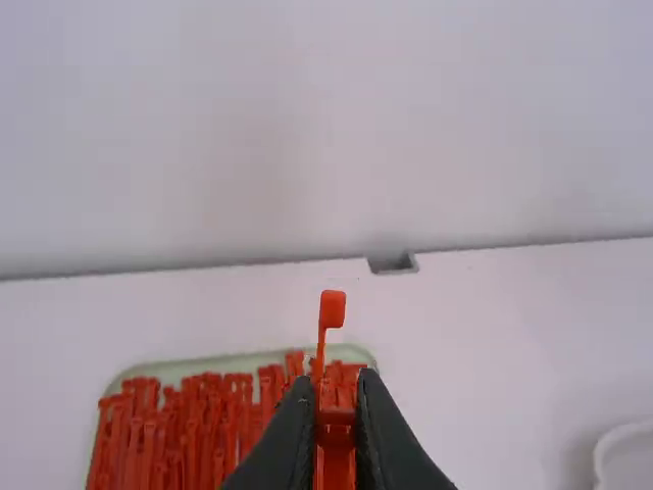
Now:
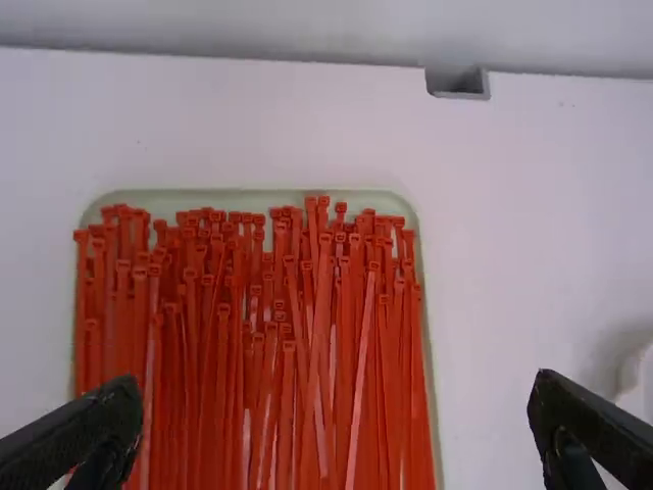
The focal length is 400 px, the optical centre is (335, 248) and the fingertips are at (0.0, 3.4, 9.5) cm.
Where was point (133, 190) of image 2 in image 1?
[148, 363]
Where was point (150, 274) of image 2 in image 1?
[158, 429]
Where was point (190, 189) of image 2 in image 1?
[193, 358]
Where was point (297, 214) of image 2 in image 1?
[279, 370]
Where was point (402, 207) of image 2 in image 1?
[364, 356]
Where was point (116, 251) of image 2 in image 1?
[131, 414]
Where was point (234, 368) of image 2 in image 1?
out of view
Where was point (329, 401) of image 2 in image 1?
out of view
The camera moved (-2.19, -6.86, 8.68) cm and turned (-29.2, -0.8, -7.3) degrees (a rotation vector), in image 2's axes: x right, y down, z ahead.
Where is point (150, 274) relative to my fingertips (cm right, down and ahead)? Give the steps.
Same point in image 1: (158, 429)
Lens distortion: small
Corrected for the turn = (158, 429) rotated by (29.2, 0.8, 7.3) degrees = (170, 193)
Disparity in y = 193 - 274 = -81 px
Pixels from centre = 193 - 248 = -55 px
Depth = (focal length * move down - pixels from centre * move ahead) / disparity = (400 * (-6.86) - (-55) * 8.68) / (-81) = (-2744 - (-477.4)) / (-81) = -2266.6 / (-81) = 28.0 cm
Right of the camera = (x - centre x) * depth / focal length = (150 - 335) * 28.0 / 400 = -12.9 cm
Down from the camera = (y - centre y) * depth / focal length = (274 - 248) * 28.0 / 400 = 1.8 cm
From the fingertips = (right, down, depth) - fingertips = (-12.9, 1.8, 28.0) - (0.0, 3.4, 9.5) = (-12.9, -1.6, 18.5) cm
If I closed now, would that point be between the fingertips? no
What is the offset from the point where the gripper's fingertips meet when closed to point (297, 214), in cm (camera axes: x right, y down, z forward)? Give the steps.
Same point in image 1: (279, 370)
Lens distortion: small
Corrected for the turn = (279, 370) rotated by (29.2, 0.8, 7.3) degrees = (284, 154)
Disparity in y = 154 - 214 = -60 px
Pixels from centre = 154 - 248 = -94 px
Depth = (focal length * move down - pixels from centre * move ahead) / disparity = (400 * (-6.86) - (-94) * 8.68) / (-60) = (-2744 - (-815.92)) / (-60) = -1928.08 / (-60) = 32.1 cm
Right of the camera = (x - centre x) * depth / focal length = (297 - 335) * 32.1 / 400 = -3.0 cm
Down from the camera = (y - centre y) * depth / focal length = (214 - 248) * 32.1 / 400 = -2.7 cm
From the fingertips = (right, down, depth) - fingertips = (-3.0, -2.7, 32.1) - (0.0, 3.4, 9.5) = (-3.0, -6.1, 22.6) cm
If I closed now, would that point be between the fingertips? no
